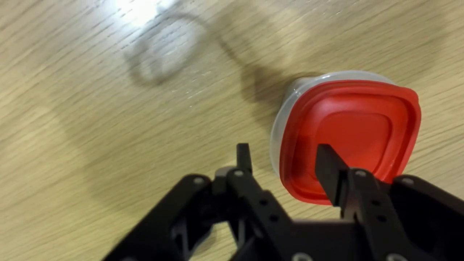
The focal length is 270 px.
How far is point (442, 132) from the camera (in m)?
0.333
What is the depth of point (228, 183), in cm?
11.9
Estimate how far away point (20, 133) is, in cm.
27.8
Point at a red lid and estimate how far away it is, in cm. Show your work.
Location: (356, 115)
Endpoints: (283, 135), (412, 149)
Apparent size = sqrt((412 - 283)^2 + (149 - 135)^2) = 130 px
Actual size: about 11.6 cm
Distance from the camera = focal length * actual size / apparent size = 270 * 11.6 / 130 = 24.1 cm
